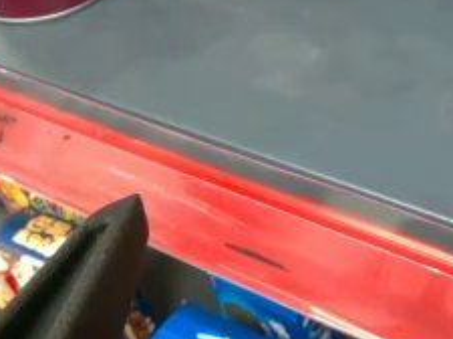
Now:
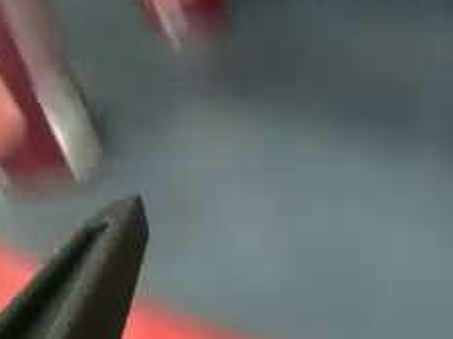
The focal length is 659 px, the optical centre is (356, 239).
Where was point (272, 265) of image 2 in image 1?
[306, 94]
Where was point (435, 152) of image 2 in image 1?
out of view
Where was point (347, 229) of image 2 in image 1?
[396, 57]
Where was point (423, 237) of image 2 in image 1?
out of view
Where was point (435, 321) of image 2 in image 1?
out of view
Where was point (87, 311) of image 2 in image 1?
on the gripper
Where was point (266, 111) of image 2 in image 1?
out of view
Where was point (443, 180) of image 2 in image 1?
out of view
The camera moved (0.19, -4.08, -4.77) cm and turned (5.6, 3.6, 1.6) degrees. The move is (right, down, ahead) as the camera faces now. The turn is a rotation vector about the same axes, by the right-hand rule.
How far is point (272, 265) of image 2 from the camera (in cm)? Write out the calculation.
In image 1: (306, 94)
Lens distortion: small
Without the rotation = (306, 94) rotated by (-5.6, -3.6, -1.6) degrees = (262, 162)
Shift in y = 162 - 265 = -103 px
Pixels from centre = 162 - 239 = -77 px
Depth = (focal length · move down - pixels from centre · move ahead) / shift = (659 · (-4.08) - (-77) · (-4.77)) / (-103) = (-2688.72 - 367.29) / (-103) = -3056.01 / (-103) = 29.7 cm
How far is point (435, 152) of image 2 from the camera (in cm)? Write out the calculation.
In image 1: out of view, so can't triangulate
Depth ≈ 34.4 cm
